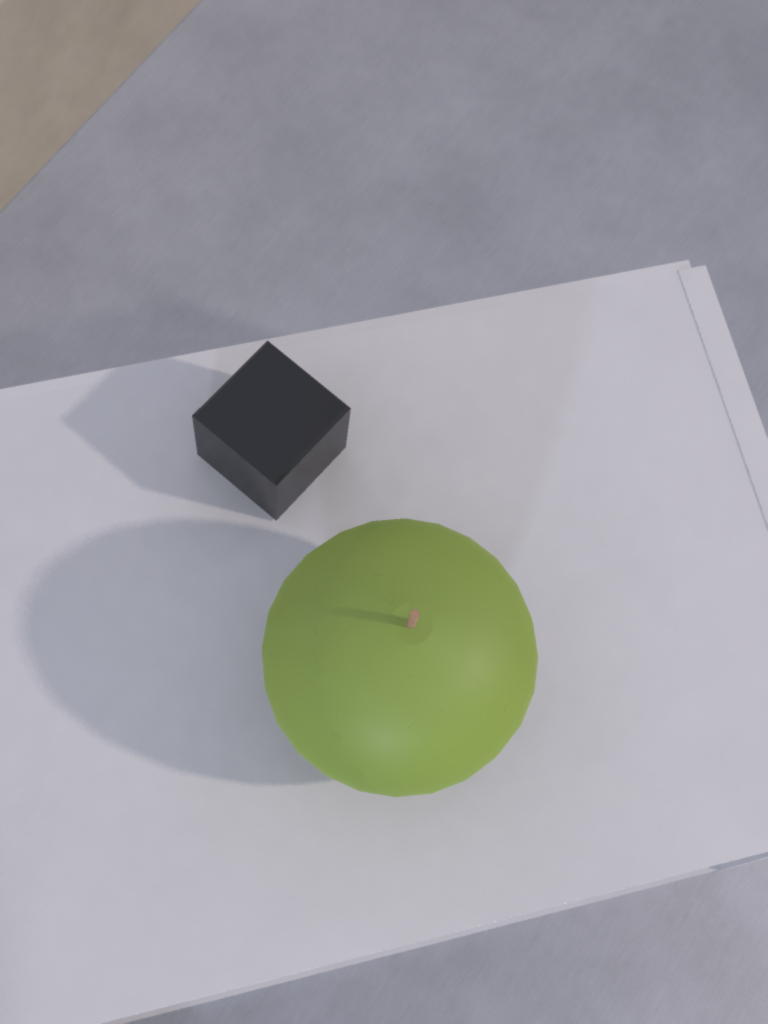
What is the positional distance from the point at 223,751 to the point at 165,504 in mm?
82

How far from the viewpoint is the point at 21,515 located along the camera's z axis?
445 millimetres

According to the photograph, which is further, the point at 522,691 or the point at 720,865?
the point at 720,865

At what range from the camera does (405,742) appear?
36.8 centimetres

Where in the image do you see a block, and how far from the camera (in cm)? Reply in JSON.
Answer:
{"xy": [271, 429], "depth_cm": 42.4}

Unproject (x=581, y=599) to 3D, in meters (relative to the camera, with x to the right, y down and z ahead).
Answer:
(0.064, 0.028, 0.450)

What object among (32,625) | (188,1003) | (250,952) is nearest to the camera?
(250,952)

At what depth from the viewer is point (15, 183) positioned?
3.333ft

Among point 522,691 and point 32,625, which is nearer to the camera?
point 522,691

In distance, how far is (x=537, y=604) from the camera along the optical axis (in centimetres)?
44.8

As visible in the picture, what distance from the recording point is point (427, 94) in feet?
2.319

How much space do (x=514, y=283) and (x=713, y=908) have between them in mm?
301

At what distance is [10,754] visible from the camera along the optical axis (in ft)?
1.378

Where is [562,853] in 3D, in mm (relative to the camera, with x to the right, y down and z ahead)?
(54, 104, 423)

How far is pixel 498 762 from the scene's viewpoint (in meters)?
0.430

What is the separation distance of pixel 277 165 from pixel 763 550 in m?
0.341

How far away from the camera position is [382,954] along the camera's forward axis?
55.7 cm

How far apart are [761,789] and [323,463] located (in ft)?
0.563
